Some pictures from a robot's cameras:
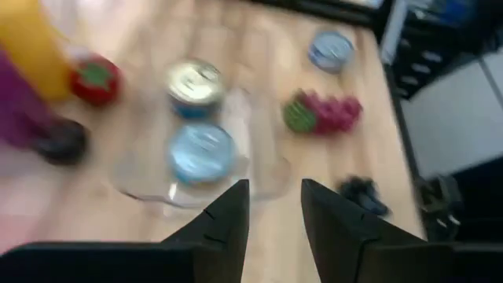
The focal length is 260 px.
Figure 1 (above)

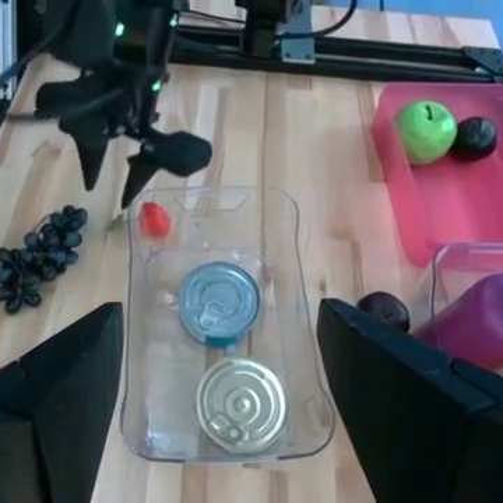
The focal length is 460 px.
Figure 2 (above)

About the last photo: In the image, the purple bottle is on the right.
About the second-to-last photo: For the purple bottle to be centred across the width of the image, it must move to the right.
